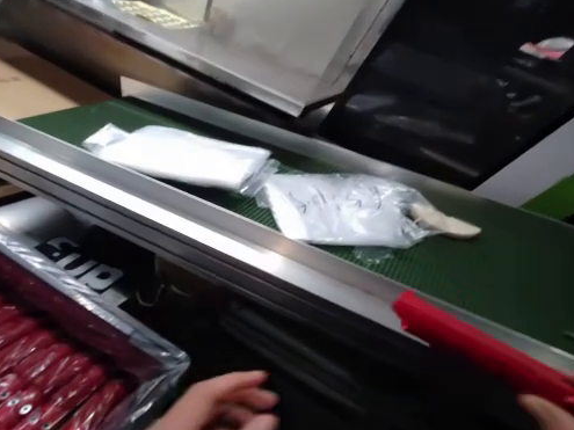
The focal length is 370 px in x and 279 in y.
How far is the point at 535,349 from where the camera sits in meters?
0.352

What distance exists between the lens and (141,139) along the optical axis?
0.539 meters

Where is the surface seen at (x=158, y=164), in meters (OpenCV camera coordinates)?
(-0.179, -0.094, 0.495)

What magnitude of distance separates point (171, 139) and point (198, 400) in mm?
478

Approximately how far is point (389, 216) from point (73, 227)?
0.557 m

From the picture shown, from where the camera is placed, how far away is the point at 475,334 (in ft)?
0.785

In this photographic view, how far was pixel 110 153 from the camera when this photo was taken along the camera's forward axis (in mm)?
488

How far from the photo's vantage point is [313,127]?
726 mm

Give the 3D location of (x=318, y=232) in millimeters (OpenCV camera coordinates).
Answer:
(38, 30, 473)

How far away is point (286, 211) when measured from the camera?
49.5cm

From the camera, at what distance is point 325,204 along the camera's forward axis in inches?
20.68

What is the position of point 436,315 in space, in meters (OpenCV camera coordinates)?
(0.093, 0.084, 0.242)

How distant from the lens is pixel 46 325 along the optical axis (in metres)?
0.497

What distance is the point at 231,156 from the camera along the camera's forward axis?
55.2cm
